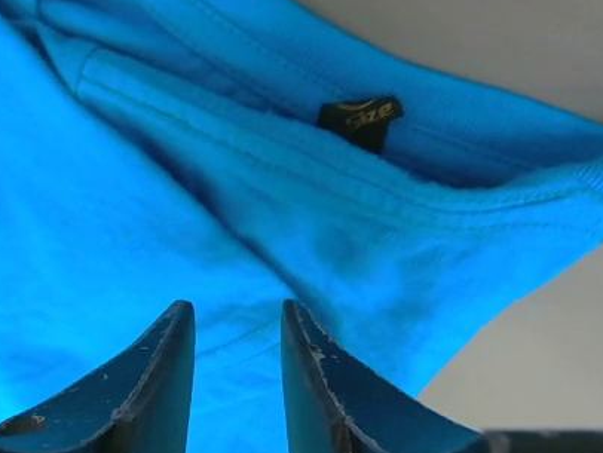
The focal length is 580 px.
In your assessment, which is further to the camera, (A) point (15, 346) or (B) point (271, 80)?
(A) point (15, 346)

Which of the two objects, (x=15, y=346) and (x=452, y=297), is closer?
(x=452, y=297)

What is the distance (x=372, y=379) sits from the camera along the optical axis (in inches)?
3.77

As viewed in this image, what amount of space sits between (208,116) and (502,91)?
6.6 cm

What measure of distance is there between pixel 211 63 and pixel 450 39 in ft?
0.180

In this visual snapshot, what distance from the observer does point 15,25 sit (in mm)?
135

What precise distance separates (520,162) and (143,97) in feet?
0.292

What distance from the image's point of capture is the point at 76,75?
0.134 metres

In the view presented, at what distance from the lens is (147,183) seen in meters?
0.151

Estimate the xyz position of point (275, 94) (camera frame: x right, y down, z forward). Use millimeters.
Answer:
(-6, -32, 140)

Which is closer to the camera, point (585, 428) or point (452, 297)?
point (452, 297)

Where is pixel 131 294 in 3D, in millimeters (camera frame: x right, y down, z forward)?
(-52, 21, 174)

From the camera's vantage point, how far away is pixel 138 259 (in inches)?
6.54

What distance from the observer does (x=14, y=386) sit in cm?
20.0

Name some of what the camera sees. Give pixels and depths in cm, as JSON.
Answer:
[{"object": "small black label", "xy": [357, 119], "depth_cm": 13.8}]

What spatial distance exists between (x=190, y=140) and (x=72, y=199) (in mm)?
49

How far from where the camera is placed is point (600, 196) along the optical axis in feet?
0.407

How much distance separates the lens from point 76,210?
16.2 cm
